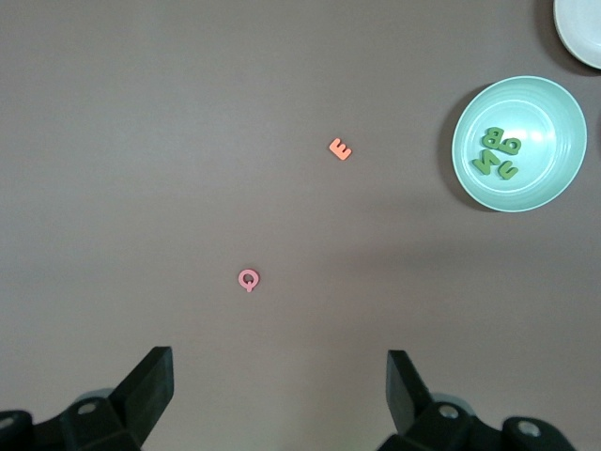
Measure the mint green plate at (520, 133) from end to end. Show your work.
Physical size: about 19.8 cm
Endpoints: (480, 202), (558, 85)
Size in pixels = sqrt((558 - 480)^2 + (202 - 85)^2) = 141 px
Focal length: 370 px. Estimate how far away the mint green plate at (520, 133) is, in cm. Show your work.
Depth = focal length * physical size / size in pixels = 370 * 19.8 / 141 = 52.0 cm
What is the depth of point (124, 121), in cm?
57.1
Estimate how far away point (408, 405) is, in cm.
11.9
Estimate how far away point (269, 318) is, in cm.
62.2
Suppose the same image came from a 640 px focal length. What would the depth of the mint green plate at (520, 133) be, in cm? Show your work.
Depth = focal length * physical size / size in pixels = 640 * 19.8 / 141 = 89.9 cm
